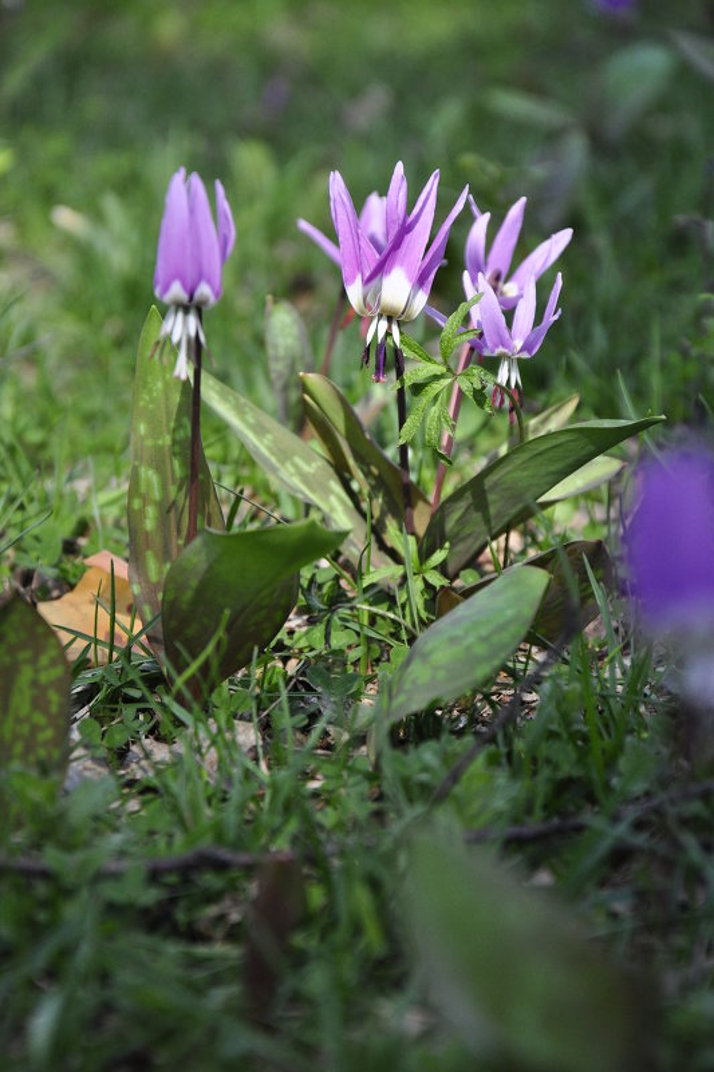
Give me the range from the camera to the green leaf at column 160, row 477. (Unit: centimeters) 32.6 cm
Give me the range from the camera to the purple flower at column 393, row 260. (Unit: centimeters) 31.2 cm
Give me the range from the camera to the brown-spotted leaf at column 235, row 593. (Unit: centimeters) 30.0 cm
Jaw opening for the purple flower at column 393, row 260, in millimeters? 26 mm
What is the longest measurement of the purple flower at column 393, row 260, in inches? 1.7 in
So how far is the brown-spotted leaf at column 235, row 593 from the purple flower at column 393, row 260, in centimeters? 7.2 cm
